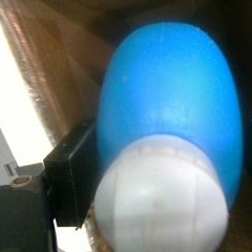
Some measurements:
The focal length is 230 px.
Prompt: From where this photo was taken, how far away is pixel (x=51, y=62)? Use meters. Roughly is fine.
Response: 0.09 meters

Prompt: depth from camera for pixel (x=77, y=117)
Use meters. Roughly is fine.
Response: 0.08 meters

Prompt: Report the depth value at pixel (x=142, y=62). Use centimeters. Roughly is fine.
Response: 8 centimeters

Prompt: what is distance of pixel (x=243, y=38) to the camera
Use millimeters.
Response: 144 millimeters

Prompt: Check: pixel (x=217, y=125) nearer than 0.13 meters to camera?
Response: Yes

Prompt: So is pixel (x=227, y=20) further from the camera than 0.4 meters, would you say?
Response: No

